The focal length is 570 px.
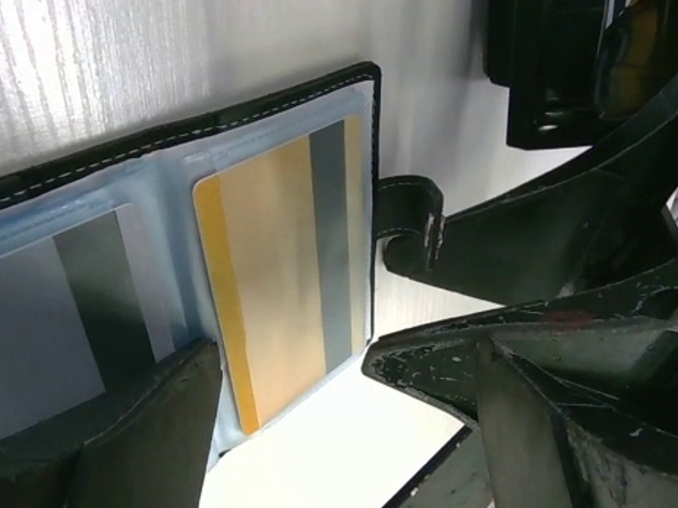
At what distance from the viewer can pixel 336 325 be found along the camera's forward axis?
7.17 inches

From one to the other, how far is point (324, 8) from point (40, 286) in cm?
9.6

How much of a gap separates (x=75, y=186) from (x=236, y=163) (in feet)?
0.118

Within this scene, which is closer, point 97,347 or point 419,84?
point 97,347

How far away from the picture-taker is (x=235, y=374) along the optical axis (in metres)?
0.155

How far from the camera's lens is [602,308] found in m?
0.135

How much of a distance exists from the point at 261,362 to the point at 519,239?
0.316 ft

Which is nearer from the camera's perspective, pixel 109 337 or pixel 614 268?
pixel 109 337

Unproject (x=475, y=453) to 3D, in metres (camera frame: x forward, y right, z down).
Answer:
(0.374, 0.091, 0.133)

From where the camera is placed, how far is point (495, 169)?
255 mm

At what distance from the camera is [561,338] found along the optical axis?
142mm

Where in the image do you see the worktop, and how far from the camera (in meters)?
(85,13), 0.104 meters

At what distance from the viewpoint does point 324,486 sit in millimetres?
237

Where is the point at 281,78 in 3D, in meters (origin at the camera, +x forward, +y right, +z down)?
(0.144, -0.014, -0.044)

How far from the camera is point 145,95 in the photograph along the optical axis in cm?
11.8

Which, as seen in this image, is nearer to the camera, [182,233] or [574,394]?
[574,394]

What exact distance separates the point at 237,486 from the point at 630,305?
135mm

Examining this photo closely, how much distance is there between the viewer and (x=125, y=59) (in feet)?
0.369
